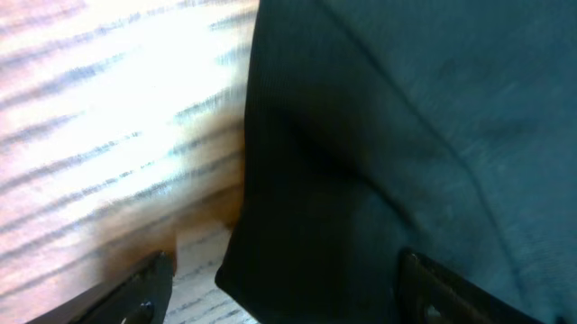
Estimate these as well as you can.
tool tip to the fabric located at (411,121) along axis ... 27 mm
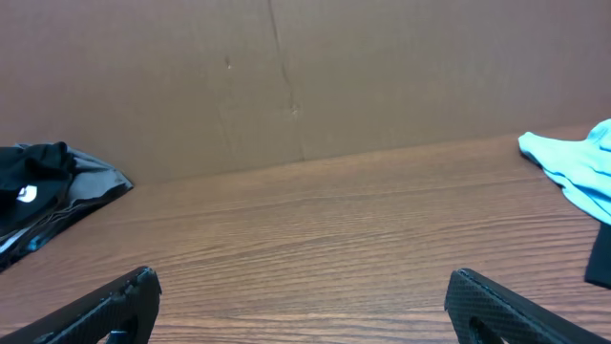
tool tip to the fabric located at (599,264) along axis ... 155 mm
